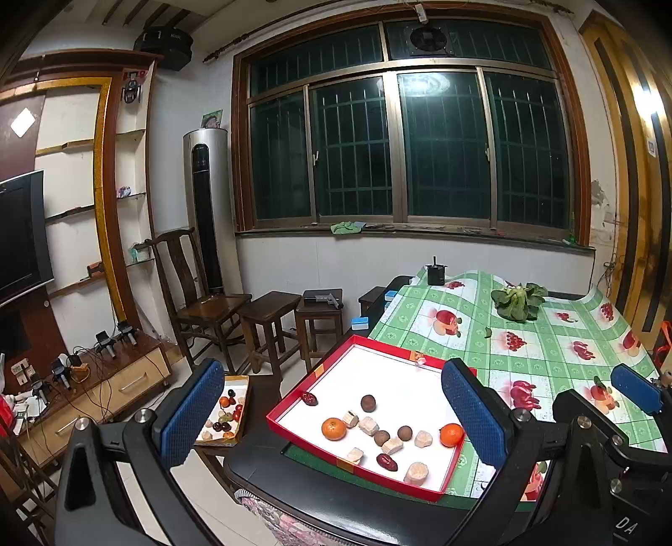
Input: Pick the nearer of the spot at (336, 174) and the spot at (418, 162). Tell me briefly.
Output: the spot at (418, 162)
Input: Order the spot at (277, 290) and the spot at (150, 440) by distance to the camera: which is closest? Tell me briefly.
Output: Looks like the spot at (150, 440).
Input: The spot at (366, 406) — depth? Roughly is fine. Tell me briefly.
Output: About 35 cm from the camera.
